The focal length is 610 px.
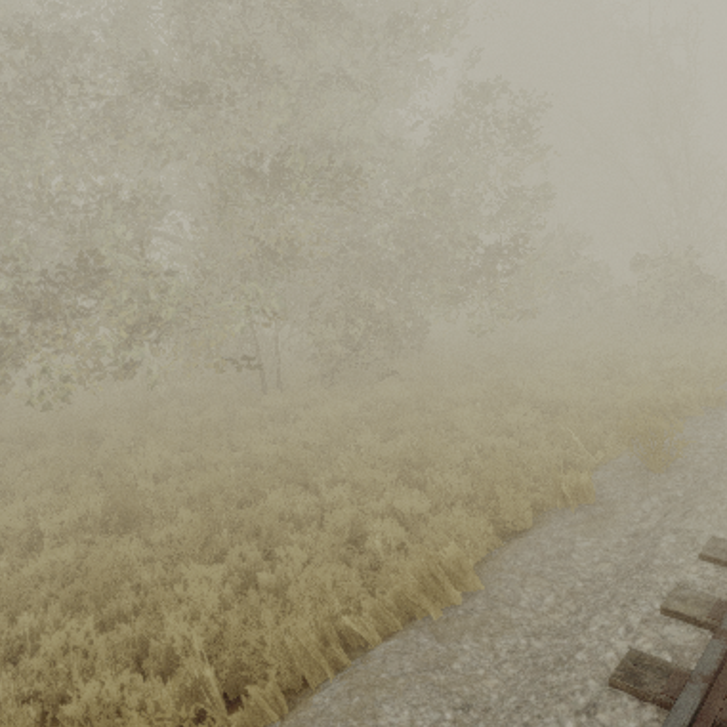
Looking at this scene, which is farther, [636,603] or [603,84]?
[603,84]

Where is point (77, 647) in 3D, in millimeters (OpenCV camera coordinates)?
(-2748, 2689, 5767)

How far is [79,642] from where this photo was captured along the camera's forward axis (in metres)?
5.23

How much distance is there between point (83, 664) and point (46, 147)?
9665 mm

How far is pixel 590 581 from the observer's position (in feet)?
19.6

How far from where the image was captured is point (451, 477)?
26.4 feet

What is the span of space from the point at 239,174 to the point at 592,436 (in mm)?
7346

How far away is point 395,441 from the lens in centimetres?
1019

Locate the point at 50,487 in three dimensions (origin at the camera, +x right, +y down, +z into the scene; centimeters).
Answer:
(-495, 195, 923)

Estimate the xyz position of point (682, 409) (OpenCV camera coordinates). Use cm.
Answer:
(473, 62, 1031)

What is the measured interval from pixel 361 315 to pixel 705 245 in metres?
15.1

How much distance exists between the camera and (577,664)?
15.5 ft

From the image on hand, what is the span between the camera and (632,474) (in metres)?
8.20

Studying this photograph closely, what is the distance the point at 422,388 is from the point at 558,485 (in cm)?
512

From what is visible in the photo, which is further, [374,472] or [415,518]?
[374,472]

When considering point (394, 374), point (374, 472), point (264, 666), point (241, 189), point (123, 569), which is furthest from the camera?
point (394, 374)

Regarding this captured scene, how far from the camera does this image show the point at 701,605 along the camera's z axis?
206 inches

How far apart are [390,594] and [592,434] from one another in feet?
17.3

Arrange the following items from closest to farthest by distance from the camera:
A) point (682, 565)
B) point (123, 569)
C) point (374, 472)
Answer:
point (682, 565)
point (123, 569)
point (374, 472)

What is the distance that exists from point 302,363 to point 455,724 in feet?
41.4

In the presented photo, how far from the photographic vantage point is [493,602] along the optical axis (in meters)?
5.67

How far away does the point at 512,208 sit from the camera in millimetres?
16300

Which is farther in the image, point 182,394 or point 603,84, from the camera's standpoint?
point 603,84
